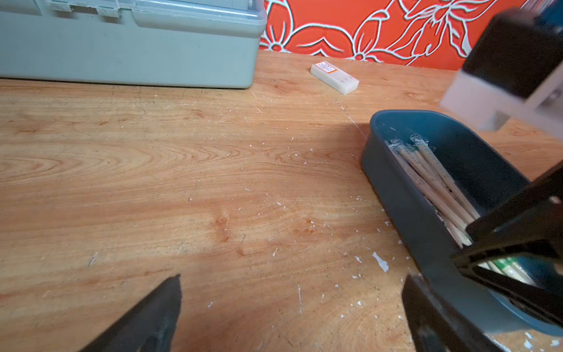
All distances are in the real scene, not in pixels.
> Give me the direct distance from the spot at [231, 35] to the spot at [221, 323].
315 mm
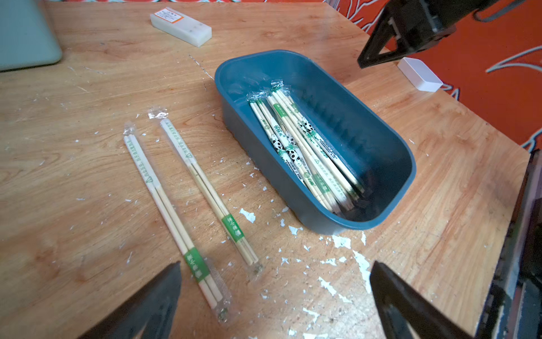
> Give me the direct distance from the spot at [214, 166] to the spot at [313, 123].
173 mm
